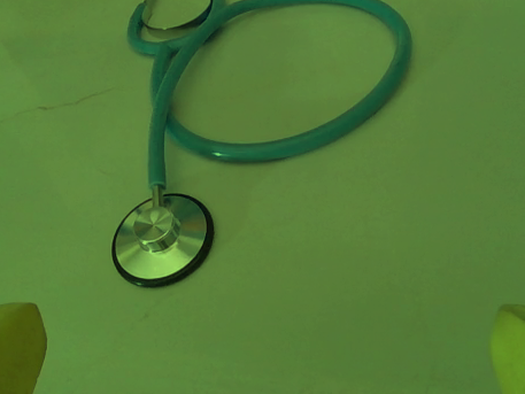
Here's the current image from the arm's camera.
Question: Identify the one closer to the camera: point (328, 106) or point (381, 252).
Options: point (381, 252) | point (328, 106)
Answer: point (381, 252)

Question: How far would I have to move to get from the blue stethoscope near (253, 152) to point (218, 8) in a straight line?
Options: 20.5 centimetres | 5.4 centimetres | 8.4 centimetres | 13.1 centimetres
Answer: 13.1 centimetres

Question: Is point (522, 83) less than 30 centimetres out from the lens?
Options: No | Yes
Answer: Yes

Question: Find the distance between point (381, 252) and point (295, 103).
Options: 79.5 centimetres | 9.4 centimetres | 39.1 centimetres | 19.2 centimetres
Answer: 9.4 centimetres

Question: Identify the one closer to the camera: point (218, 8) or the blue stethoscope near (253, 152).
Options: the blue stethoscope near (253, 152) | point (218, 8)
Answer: the blue stethoscope near (253, 152)

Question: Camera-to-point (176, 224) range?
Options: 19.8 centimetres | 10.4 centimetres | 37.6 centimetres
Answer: 19.8 centimetres

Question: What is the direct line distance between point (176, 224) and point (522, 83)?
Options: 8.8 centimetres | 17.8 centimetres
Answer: 17.8 centimetres

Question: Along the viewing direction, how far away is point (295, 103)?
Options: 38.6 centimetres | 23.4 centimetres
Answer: 23.4 centimetres

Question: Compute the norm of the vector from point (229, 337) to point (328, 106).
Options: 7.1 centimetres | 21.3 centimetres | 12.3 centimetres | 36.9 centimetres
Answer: 12.3 centimetres

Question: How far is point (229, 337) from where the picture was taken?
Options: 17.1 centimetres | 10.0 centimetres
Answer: 17.1 centimetres

